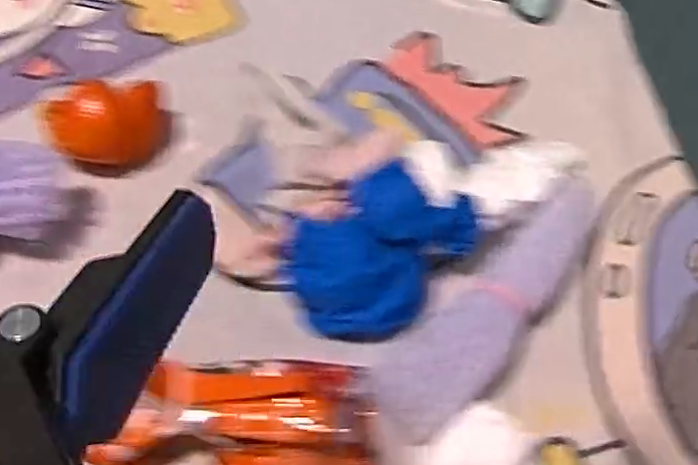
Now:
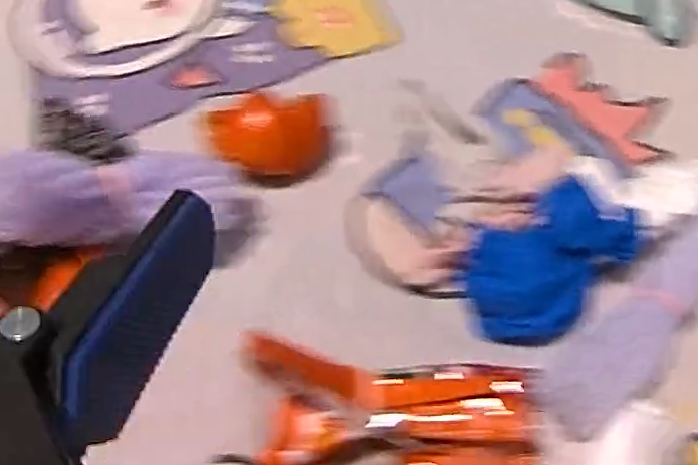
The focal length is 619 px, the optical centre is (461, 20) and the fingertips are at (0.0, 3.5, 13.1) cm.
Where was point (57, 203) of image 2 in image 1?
out of view
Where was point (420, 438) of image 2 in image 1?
[234, 437]
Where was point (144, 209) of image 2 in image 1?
out of view
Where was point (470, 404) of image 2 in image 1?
[287, 402]
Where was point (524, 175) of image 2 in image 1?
[351, 160]
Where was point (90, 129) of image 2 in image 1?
out of view
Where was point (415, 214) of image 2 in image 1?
[244, 202]
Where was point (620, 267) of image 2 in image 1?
[462, 259]
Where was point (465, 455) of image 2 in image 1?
[286, 456]
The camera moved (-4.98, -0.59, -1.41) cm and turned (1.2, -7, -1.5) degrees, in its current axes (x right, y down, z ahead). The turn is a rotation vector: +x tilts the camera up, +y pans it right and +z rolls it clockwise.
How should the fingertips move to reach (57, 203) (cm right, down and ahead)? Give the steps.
In image 1: out of view, so can't triangulate
Depth by eye ≈ 21.4 cm
Right of the camera ≈ -17.2 cm
Down from the camera ≈ 7.8 cm
Offset = (right, down, depth) - fingertips = (-17.2, 7.8, 21.4) - (0.0, 3.5, 13.1) = (-17.2, 4.3, 8.3) cm
If I closed now, would that point be between the fingertips? no
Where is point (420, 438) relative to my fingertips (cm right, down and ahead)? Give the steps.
In image 1: (234, 437)
Lens distortion: too large to triangulate
Depth by eye ≈ 19.8 cm
Right of the camera ≈ -1.6 cm
Down from the camera ≈ 16.1 cm
Offset = (right, down, depth) - fingertips = (-1.6, 16.1, 19.8) - (0.0, 3.5, 13.1) = (-1.6, 12.6, 6.7) cm
If I closed now, would that point be between the fingertips? no
